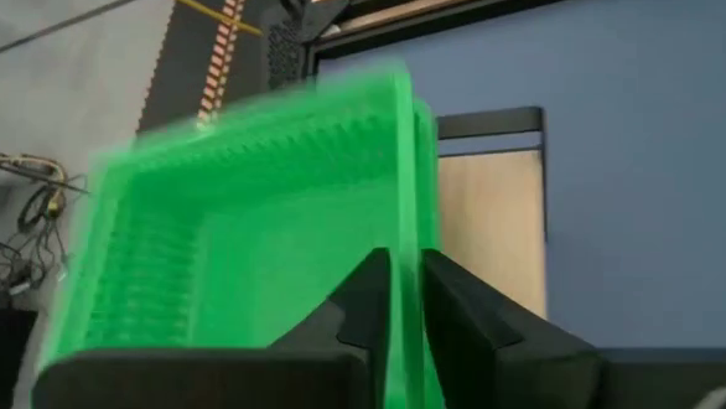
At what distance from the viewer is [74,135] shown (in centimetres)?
220.7

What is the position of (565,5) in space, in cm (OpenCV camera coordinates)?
(18.7, -18.3, 36.1)

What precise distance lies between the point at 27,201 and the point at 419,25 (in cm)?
252.8

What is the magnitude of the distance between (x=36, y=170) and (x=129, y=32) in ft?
3.08

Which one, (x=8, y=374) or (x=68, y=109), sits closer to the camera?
(x=8, y=374)

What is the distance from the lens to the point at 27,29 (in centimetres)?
298.9

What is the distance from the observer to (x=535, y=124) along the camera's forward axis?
0.494ft

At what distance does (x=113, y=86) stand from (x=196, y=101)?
726 millimetres

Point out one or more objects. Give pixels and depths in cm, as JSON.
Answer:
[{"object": "green basket", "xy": [243, 222], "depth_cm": 20.6}]

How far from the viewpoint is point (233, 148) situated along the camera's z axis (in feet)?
0.56

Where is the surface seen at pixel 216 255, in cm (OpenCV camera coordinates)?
(-7.5, 2.6, 20.7)

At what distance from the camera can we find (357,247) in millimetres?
175

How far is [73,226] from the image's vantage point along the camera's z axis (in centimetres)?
194.8

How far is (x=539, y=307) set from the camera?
0.522ft

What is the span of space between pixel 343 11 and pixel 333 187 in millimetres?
340

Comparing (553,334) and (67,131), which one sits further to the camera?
(67,131)

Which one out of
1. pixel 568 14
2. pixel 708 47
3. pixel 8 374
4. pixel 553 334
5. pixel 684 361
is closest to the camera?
pixel 684 361

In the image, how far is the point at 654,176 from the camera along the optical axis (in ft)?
0.94
